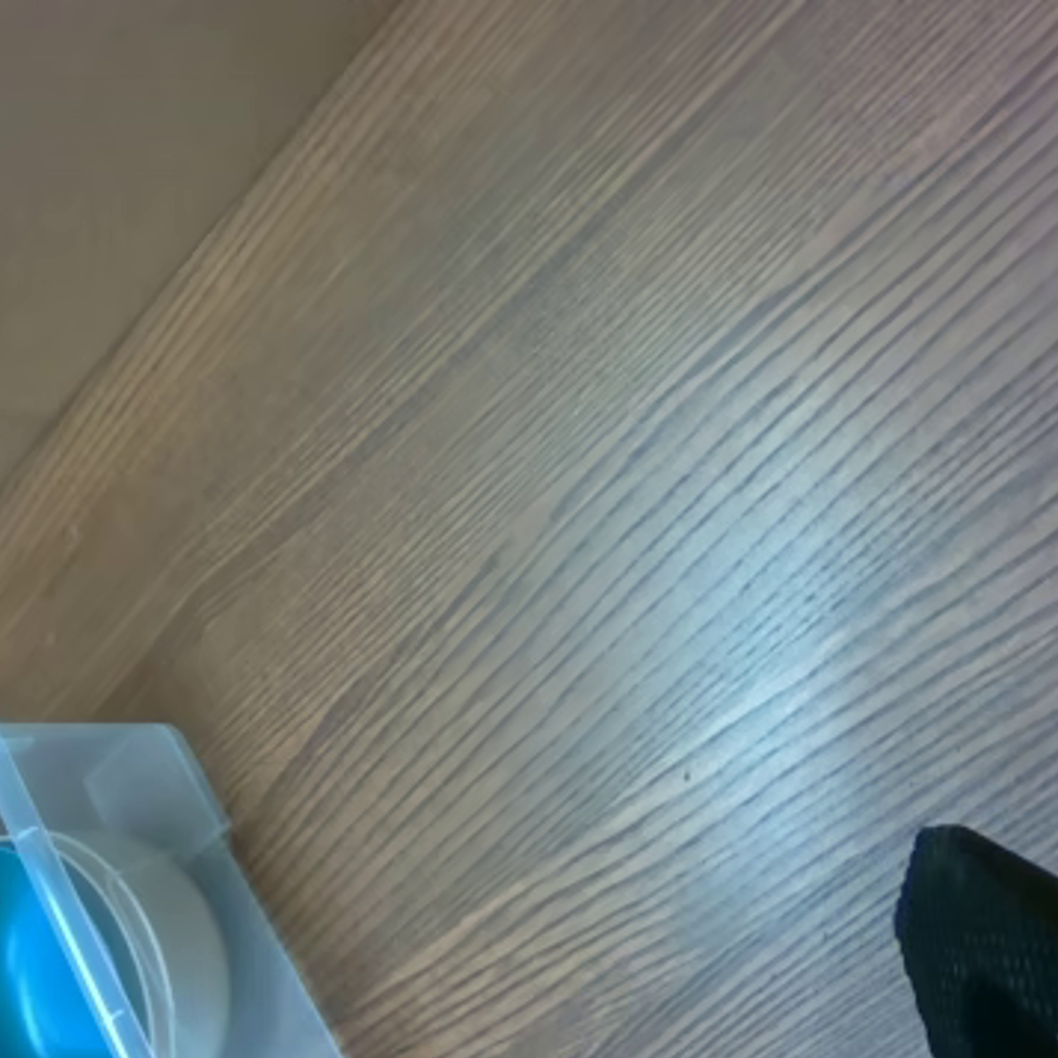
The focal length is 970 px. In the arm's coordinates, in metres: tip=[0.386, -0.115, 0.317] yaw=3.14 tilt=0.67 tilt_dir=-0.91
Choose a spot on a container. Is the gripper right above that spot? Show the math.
Container: pixel (87, 798)
Going straight down, the gripper lands at: (786, 676)
Offset right in the image ~ -0.324 m
Offset up in the image ~ -0.069 m
Image right, in the arm's axes = (cos(yaw), sin(yaw)) = (cos(3.14), sin(3.14)) = (-1.000, 0.002)
Image up, in the arm's axes = (-sin(yaw), cos(yaw)) = (-0.002, -1.000)
Move = offset right * image right + offset up * image up = -0.324 * (-1.000, 0.002) + (-0.069) * (-0.002, -1.000) = (0.324, 0.068) m
New position = tip + move = (0.386, -0.115) + (0.324, 0.068) = (0.710, -0.047) m
Length of the move = sqrt(0.324**2 + 0.068**2) = 0.331 m
Lined up (within 0.02 m)? 0.331 >= 0.02, so no
